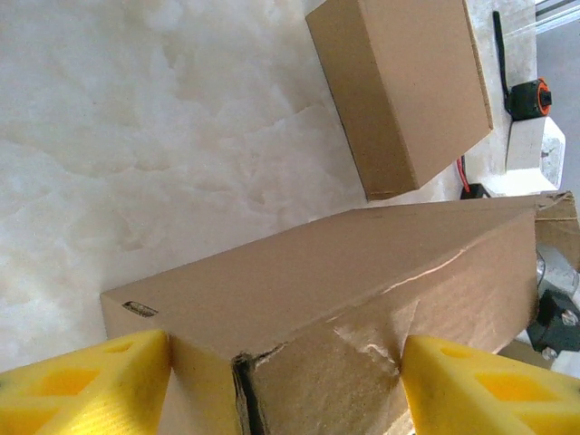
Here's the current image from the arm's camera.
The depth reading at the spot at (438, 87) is 11.4 inches.
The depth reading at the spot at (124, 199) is 7.6 inches.
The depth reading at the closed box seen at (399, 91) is 10.2 inches.
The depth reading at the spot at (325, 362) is 3.1 inches.
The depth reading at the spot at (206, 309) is 4.3 inches.
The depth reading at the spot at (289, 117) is 10.3 inches.
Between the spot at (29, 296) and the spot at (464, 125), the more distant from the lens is the spot at (464, 125).
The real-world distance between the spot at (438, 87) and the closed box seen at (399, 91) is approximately 2.1 inches.
